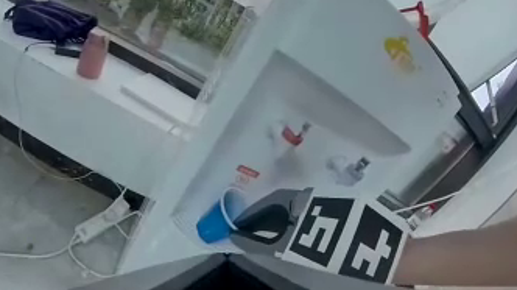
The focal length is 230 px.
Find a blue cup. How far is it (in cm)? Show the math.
Pixel: (215, 225)
Opposite edges: (202, 240), (244, 195)
Size in the image = sqrt((244 - 202)**2 + (240 - 195)**2) = 62 px
Real size ~ 9.3 cm
Depth = focal length * real size / size in the image = 230 * 9.3 / 62 = 34.5 cm
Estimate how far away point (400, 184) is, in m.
1.29
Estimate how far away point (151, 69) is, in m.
0.85
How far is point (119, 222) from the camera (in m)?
0.73
